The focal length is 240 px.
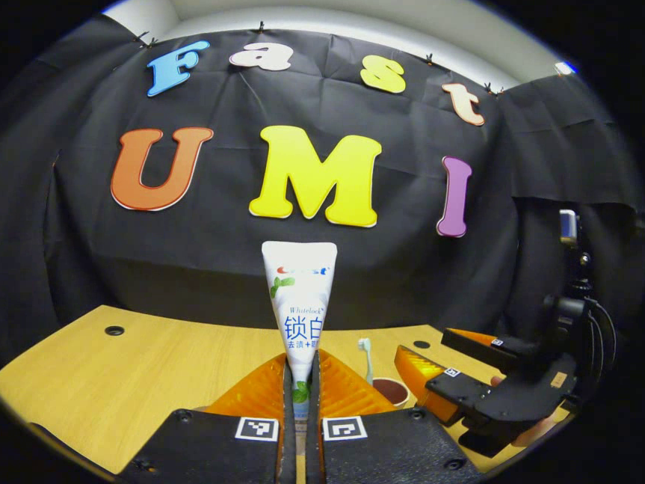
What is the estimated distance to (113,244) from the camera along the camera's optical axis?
46.2 cm

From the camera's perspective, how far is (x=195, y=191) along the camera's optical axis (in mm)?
535

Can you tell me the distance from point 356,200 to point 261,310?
0.42 metres

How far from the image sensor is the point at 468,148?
682mm

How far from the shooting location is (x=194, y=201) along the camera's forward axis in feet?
1.75

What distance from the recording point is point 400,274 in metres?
0.68

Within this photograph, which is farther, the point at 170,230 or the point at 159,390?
the point at 170,230

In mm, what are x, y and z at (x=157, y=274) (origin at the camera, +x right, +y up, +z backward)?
(-426, -89, -507)

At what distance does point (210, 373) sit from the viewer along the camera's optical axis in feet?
1.13

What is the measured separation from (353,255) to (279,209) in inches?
9.22

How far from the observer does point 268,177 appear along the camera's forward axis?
58.0cm

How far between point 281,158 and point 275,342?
531mm

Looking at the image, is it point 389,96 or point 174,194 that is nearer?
point 174,194

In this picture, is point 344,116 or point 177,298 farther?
point 344,116

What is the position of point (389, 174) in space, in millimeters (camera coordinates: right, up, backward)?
(191, 217, -635)

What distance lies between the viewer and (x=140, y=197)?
48.9 cm

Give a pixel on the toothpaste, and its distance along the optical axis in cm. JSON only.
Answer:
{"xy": [300, 311], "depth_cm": 12.8}

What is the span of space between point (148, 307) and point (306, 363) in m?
0.63
